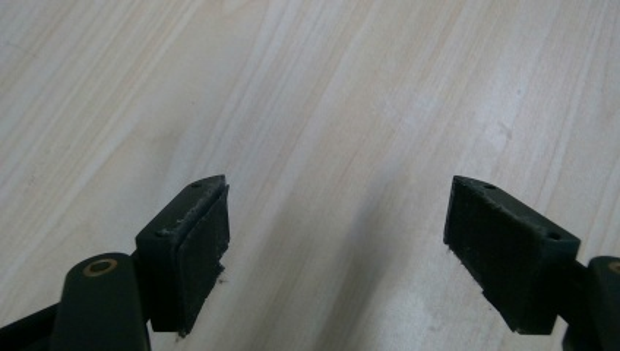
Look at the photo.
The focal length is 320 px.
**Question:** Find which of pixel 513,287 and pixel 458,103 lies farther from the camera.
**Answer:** pixel 458,103

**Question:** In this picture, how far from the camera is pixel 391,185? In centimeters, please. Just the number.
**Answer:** 13.7

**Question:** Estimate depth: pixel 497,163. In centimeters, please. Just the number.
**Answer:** 13.8

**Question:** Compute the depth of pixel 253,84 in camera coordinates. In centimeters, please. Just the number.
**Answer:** 14.6

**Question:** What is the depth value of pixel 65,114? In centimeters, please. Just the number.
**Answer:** 14.4

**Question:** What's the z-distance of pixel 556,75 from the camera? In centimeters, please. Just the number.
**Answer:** 14.5

